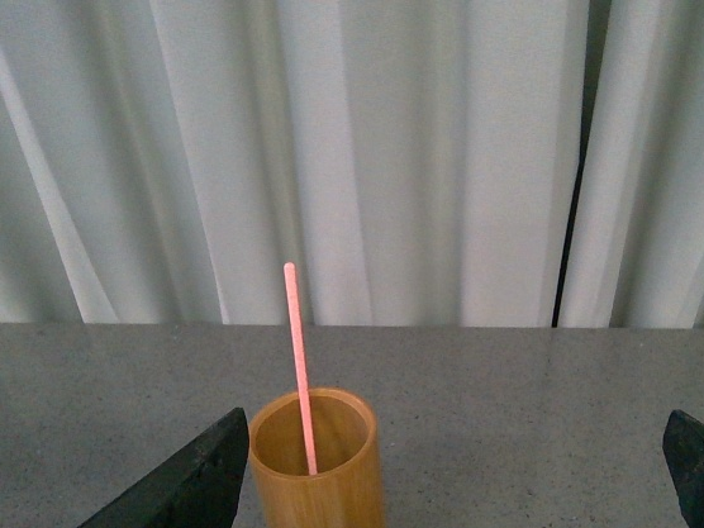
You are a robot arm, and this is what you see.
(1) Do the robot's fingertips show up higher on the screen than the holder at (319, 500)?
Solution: yes
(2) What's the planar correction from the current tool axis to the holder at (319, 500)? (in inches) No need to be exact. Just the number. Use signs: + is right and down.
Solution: (-2, 7)
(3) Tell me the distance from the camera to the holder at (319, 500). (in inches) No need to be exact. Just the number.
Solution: 11
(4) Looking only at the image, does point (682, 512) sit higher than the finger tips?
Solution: no
